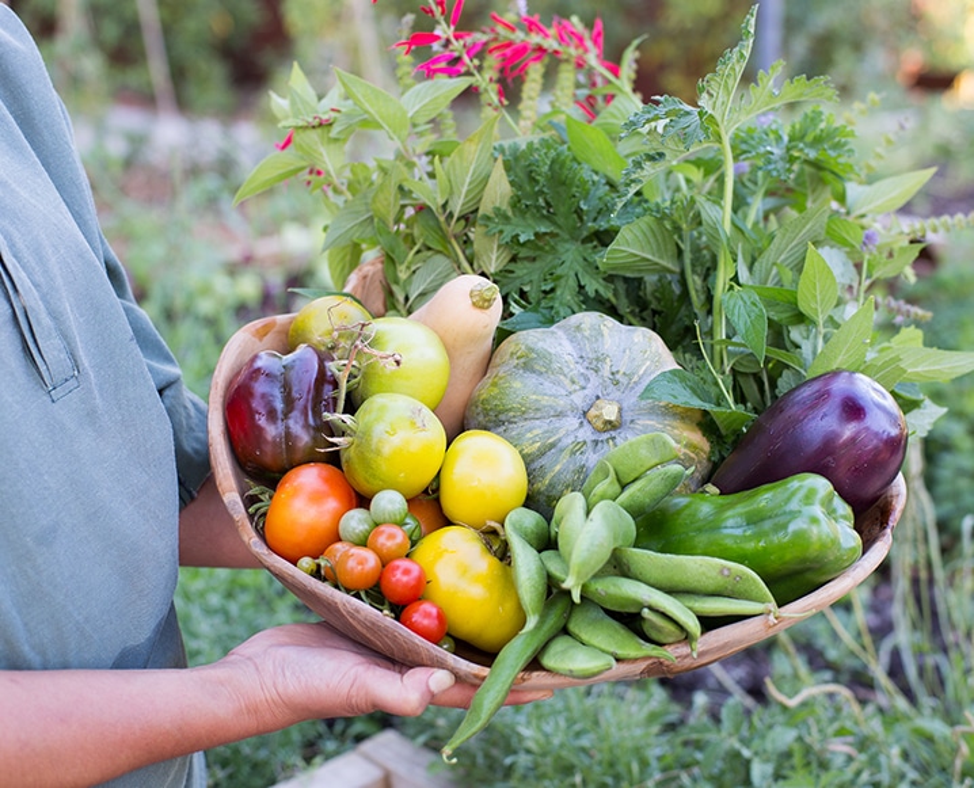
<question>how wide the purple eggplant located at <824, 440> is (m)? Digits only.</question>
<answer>0.086</answer>
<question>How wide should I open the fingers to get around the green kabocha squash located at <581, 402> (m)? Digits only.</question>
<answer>0.149</answer>
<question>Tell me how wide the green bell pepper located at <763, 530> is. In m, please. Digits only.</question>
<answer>0.071</answer>
